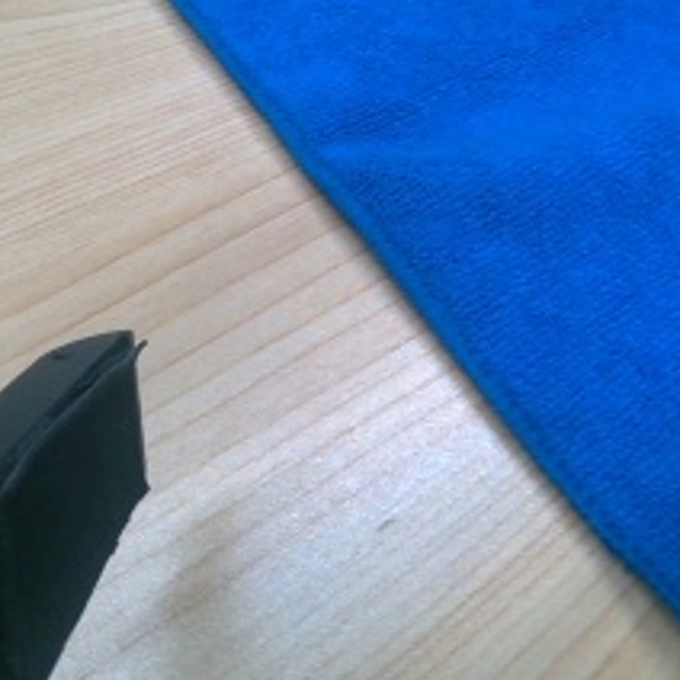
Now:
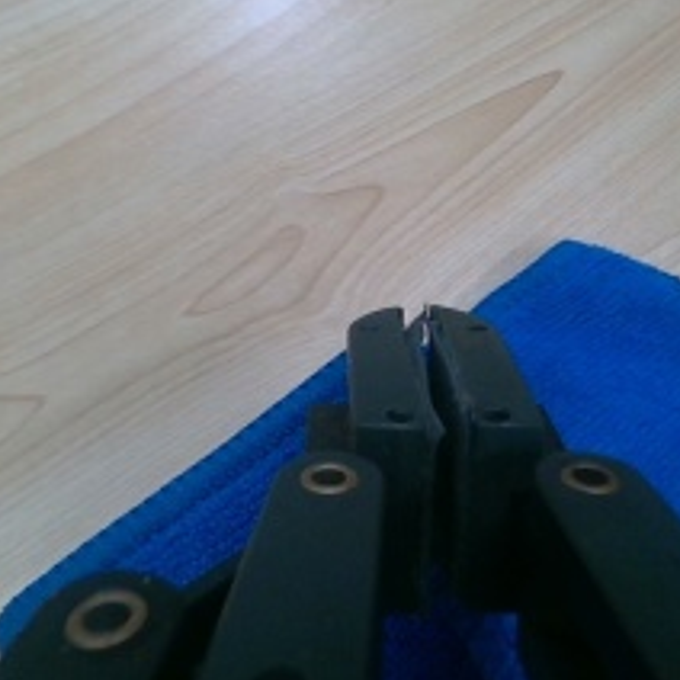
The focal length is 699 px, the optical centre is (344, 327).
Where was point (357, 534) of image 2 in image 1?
on the gripper
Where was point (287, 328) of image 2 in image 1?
out of view
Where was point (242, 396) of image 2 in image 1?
out of view
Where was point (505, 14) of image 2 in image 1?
out of view
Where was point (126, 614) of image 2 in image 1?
on the gripper
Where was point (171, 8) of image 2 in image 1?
out of view
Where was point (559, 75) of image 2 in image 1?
out of view
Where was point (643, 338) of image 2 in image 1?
out of view
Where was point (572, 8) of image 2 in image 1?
out of view
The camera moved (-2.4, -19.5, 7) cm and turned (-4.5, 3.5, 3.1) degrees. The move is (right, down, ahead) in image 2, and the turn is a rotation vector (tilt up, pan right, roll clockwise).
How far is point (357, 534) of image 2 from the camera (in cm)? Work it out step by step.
In image 1: it moves with the camera, so can't triangulate
Depth ≈ 6.5 cm
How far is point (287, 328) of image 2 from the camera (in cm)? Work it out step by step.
In image 1: out of view, so can't triangulate
Depth ≈ 16.7 cm
